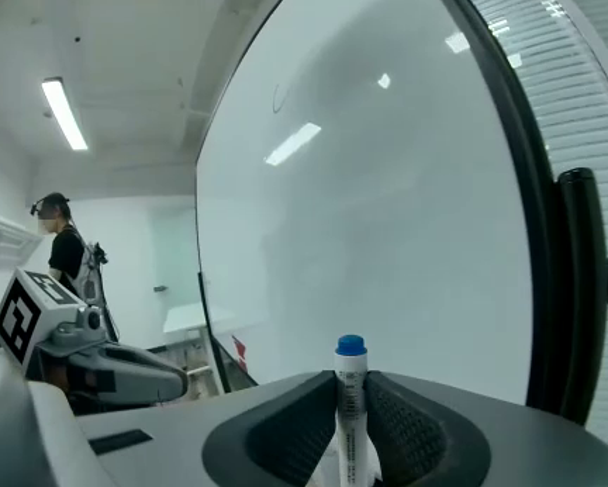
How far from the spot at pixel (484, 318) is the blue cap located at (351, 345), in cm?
Approx. 8.5 cm
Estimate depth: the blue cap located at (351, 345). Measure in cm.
Approx. 9.9 cm
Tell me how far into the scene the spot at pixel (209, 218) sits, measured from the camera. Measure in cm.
Approx. 79.0 cm
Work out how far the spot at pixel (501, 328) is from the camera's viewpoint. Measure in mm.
Approx. 83 mm
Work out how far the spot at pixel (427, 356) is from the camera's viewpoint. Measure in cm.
Approx. 12.5 cm
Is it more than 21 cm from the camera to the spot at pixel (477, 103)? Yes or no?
No
